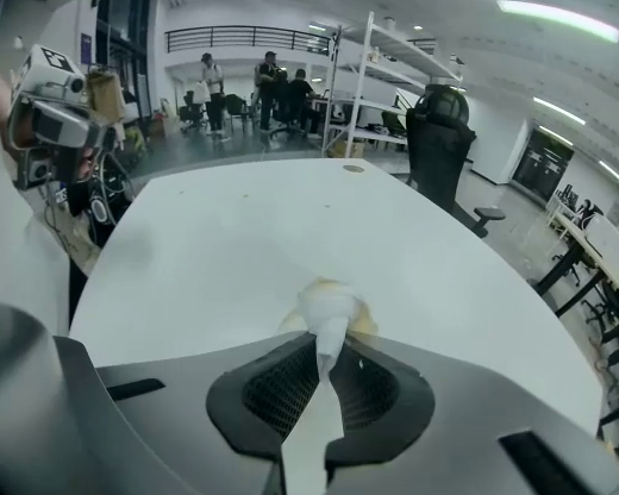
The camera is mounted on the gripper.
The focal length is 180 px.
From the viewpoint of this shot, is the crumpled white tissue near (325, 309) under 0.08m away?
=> No
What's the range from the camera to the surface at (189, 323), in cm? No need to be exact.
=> 14cm
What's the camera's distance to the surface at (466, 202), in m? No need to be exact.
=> 2.26m
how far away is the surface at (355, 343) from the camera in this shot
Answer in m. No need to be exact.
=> 0.09m
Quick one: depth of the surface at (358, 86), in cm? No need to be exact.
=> 139cm
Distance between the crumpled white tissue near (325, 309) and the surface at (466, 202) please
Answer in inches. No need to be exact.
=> 134in
